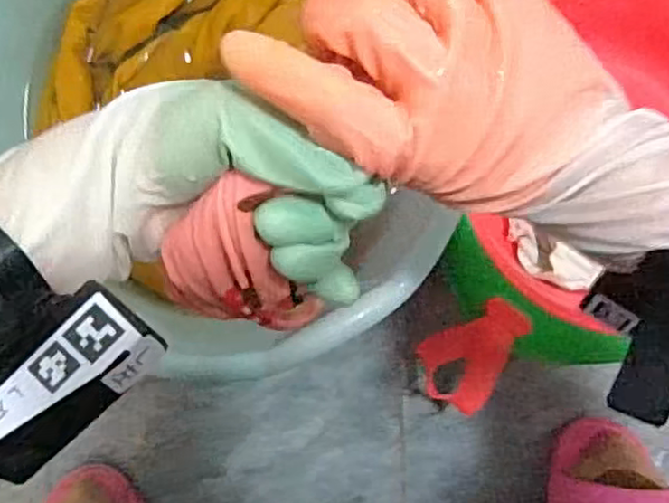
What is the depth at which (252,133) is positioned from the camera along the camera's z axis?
0.22m

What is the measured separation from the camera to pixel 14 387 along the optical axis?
8.75 inches

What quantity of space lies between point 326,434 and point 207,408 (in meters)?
0.10

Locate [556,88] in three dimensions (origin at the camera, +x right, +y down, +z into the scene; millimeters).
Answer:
(78, -57, 237)

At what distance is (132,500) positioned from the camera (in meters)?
0.56

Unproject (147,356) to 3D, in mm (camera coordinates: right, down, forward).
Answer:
(-65, 36, 234)

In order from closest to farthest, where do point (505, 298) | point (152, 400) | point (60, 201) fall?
1. point (60, 201)
2. point (505, 298)
3. point (152, 400)

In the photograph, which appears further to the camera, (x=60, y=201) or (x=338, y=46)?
(x=60, y=201)

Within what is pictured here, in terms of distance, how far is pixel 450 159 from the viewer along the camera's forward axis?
227mm

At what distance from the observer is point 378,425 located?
0.58 meters

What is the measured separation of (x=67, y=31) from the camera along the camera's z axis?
0.48 metres

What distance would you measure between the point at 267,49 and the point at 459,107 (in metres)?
0.06

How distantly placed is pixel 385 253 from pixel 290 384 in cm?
17.3

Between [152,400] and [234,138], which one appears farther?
[152,400]

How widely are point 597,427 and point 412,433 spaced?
152mm

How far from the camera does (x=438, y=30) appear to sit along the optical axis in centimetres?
21.9

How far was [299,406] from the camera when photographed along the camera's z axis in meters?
0.58

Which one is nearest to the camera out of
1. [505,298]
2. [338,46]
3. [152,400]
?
[338,46]

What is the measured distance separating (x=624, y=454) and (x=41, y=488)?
1.579 ft

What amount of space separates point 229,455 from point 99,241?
37.1 centimetres

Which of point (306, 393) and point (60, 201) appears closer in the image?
point (60, 201)

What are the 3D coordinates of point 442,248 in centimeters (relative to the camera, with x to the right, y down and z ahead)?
(7.0, -0.2, 44.0)

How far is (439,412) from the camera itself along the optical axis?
0.58 metres
